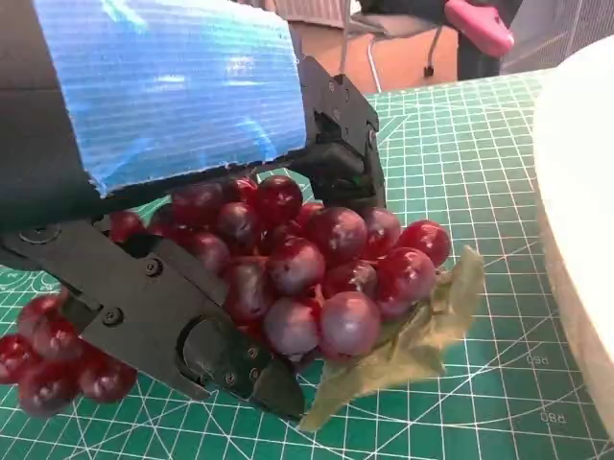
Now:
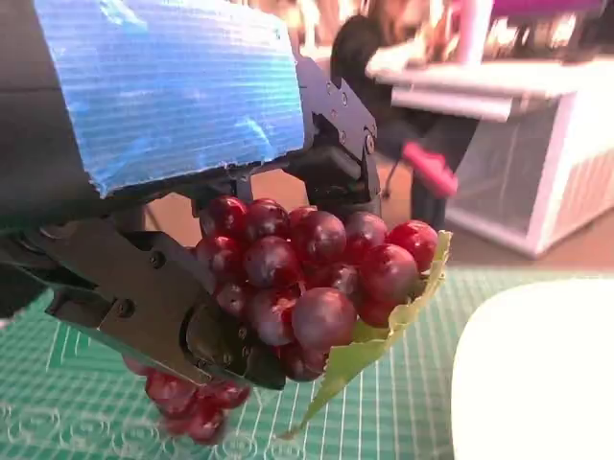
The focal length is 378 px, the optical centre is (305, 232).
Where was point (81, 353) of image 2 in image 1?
hidden
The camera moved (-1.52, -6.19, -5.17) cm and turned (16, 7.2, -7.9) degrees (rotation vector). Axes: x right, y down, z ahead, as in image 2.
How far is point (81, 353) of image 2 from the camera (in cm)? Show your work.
Same point in image 1: hidden, so can't triangulate
Depth by eye ≈ 28.0 cm
